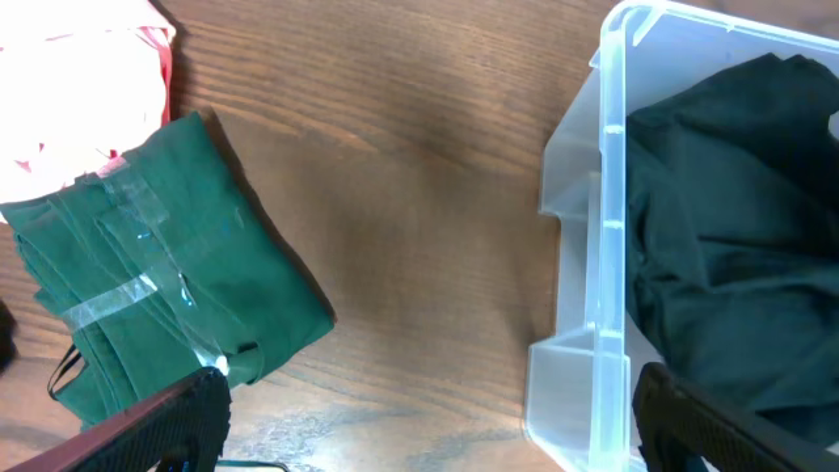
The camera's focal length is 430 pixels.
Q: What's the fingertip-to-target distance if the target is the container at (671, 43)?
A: 24.3 centimeters
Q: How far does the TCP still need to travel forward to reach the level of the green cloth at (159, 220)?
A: 16.0 centimeters
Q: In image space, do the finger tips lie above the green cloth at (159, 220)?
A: no
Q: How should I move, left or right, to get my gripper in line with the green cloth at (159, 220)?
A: left
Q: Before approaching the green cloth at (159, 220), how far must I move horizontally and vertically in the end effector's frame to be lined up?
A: left: 15.7 centimeters, down: 3.1 centimeters
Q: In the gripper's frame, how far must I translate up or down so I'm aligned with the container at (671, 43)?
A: up: 6.5 centimeters
